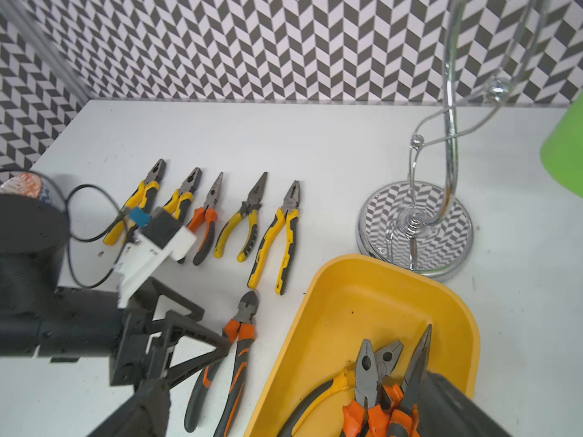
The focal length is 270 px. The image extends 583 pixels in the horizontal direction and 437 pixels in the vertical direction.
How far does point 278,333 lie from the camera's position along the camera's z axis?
12.94 inches

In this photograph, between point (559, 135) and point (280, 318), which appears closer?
point (559, 135)

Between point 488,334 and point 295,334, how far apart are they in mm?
211

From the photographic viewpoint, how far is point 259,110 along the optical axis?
567 mm

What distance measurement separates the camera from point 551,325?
0.995 feet

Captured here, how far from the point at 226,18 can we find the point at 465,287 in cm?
54.8

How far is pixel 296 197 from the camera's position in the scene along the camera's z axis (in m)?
0.427

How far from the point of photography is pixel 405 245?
34.6 cm

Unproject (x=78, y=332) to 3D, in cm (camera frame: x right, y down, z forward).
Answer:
(-17.5, 8.8, 20.8)

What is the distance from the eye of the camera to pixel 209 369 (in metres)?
0.306

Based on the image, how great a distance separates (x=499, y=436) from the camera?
61 mm

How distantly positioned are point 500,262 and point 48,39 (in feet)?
3.253

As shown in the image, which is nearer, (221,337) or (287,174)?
(221,337)

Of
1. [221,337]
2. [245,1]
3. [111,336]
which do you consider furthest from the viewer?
[245,1]

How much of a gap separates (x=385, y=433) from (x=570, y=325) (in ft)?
0.762

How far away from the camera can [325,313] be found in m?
0.333

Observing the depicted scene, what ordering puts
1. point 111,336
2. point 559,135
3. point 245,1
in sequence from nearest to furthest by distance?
point 559,135 < point 111,336 < point 245,1

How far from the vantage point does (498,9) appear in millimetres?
401

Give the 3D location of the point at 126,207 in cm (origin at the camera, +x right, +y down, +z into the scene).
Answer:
(-29.5, -1.7, 46.8)

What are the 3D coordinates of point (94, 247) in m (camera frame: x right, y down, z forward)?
(-0.341, 0.048, 0.446)

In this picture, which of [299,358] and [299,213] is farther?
[299,213]

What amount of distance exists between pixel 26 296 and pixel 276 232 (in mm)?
279

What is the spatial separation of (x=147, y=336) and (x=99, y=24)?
654 mm
